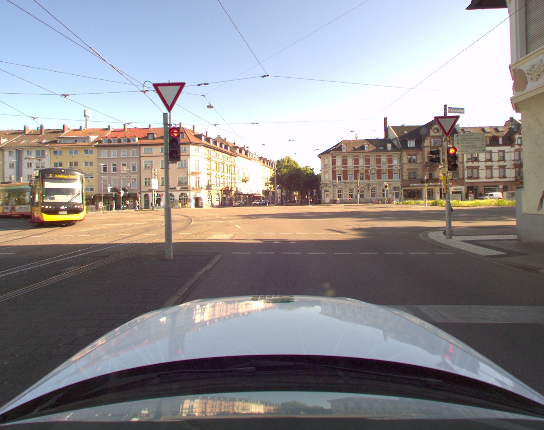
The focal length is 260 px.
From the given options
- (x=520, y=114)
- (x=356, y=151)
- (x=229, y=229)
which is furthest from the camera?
(x=356, y=151)

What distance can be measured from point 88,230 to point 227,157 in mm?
60776

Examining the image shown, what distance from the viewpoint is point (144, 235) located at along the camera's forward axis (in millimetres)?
10638

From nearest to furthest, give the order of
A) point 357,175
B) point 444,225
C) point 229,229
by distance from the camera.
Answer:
point 229,229 < point 444,225 < point 357,175

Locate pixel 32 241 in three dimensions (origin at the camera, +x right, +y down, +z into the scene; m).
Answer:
(-8.85, 0.96, 9.58)

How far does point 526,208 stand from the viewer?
298 inches

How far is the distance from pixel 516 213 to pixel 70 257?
12485mm

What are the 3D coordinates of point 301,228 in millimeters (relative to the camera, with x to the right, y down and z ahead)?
(1403, 603, 12375)

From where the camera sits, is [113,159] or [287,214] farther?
[113,159]

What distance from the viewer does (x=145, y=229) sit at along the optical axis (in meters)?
12.7

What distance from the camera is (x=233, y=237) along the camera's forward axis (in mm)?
9399

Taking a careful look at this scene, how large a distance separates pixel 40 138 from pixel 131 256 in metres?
76.2

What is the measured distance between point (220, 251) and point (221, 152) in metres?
63.6

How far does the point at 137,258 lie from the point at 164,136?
118 inches

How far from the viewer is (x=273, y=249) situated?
24.7 ft

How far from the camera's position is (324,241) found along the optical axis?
8730 mm

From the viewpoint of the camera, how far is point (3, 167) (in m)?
57.3

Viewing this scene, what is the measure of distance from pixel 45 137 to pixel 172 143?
249ft

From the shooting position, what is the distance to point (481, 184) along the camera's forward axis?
57063mm

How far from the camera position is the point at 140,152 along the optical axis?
5707 cm

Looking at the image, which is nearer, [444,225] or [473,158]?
[444,225]

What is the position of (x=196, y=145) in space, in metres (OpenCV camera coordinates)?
(-17.11, -15.58, 57.54)

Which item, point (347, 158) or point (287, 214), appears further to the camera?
point (347, 158)
